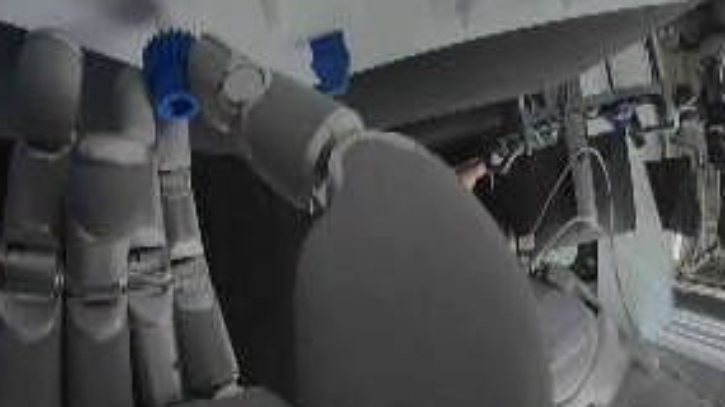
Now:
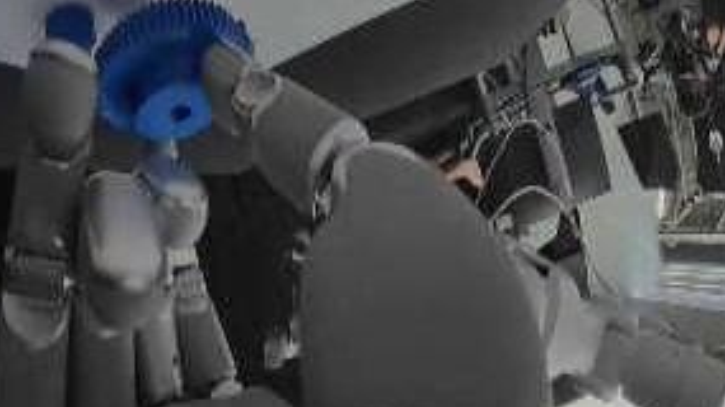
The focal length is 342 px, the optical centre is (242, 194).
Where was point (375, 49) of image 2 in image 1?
[445, 68]
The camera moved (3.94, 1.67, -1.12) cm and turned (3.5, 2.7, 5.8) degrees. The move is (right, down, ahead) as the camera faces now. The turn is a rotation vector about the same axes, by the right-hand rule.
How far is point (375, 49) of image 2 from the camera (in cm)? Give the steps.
In image 1: (445, 68)
Lens distortion: too large to triangulate
Estimated depth ≈ 30.6 cm
